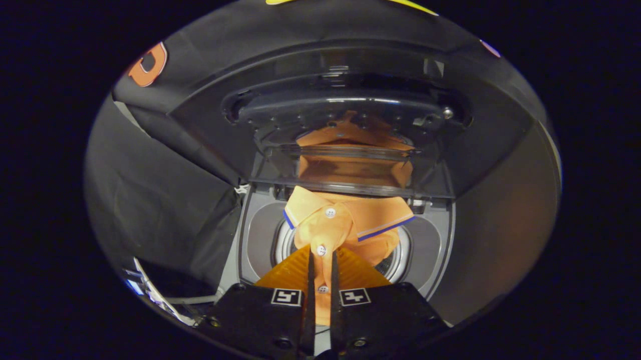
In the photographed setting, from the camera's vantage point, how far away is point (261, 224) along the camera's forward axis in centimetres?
25.3
